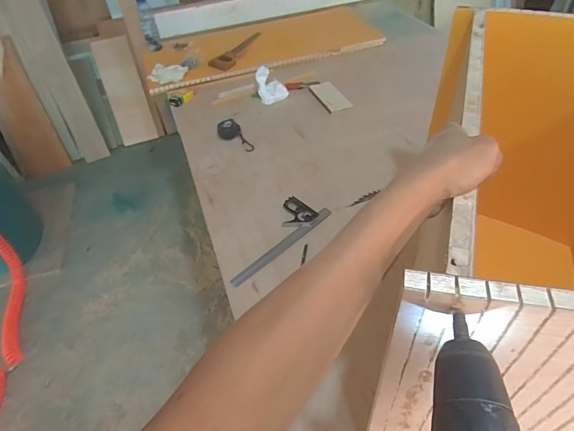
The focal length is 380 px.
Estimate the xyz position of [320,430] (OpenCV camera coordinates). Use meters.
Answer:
(0.054, 0.347, 0.614)

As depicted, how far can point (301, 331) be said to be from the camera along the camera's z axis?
0.27 meters

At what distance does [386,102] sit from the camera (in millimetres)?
1234

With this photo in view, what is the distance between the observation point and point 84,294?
5.866 feet

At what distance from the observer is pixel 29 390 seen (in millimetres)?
1518

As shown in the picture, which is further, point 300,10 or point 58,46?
point 58,46

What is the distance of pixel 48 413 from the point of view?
4.763ft

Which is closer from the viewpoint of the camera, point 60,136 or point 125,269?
point 125,269

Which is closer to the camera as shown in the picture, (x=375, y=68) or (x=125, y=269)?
(x=375, y=68)

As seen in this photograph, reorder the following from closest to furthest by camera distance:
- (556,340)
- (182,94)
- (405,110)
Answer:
(556,340)
(405,110)
(182,94)

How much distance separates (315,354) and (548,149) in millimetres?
711

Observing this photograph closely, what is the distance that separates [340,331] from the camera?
0.932ft

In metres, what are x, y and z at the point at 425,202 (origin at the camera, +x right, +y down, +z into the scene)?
(0.115, -0.011, 0.316)

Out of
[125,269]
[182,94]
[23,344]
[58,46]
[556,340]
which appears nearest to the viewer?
[556,340]

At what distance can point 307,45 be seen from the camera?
1.57 m

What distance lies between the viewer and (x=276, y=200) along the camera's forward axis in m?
0.98

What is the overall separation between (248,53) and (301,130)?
1.695 ft

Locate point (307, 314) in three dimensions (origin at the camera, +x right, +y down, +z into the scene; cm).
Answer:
(1.4, 7.0, 27.0)

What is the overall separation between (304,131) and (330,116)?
116 millimetres

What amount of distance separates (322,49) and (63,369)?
1705mm

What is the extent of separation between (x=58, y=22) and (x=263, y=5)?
1.27m

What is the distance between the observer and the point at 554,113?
2.290 ft

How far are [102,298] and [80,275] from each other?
0.593ft
